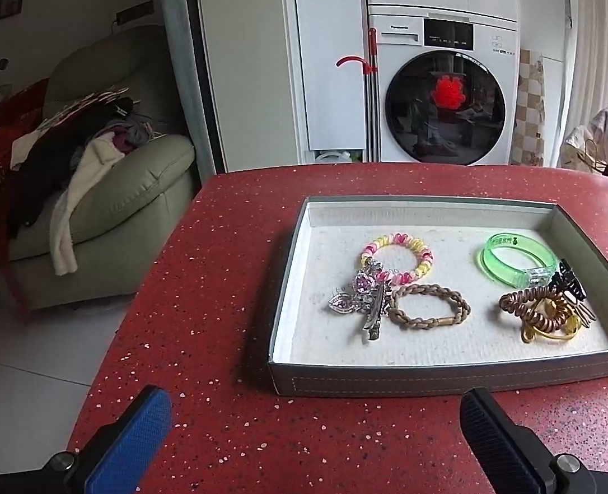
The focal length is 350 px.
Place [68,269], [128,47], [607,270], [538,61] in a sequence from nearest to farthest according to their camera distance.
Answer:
1. [607,270]
2. [68,269]
3. [538,61]
4. [128,47]

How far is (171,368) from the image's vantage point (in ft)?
0.775

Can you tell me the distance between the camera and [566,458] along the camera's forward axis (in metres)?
0.055

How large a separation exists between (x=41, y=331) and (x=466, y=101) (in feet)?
6.255

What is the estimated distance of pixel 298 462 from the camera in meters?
0.168

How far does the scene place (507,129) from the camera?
120.4cm

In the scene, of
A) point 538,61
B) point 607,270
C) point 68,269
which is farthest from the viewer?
point 538,61

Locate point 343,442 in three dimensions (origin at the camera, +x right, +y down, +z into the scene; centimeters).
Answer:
(2.3, 11.2, 17.6)

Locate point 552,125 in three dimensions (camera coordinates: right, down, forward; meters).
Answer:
(1.148, -0.615, 1.242)

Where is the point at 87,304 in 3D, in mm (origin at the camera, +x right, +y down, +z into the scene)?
(-858, 203, 1160)

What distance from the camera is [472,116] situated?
1197 millimetres

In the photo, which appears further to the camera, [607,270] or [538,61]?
[538,61]

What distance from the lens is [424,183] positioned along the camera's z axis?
0.456 metres

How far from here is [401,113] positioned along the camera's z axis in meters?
1.246

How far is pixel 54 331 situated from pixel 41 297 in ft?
0.540

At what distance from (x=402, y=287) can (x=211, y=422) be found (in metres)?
0.174

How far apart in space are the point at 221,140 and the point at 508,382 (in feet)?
3.650

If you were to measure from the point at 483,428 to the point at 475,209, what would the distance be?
11.98 inches

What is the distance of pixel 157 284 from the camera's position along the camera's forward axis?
32.6cm

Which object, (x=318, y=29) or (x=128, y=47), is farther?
(x=128, y=47)

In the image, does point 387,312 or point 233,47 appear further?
point 233,47

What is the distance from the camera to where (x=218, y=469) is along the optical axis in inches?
6.60

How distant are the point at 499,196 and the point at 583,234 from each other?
0.518ft
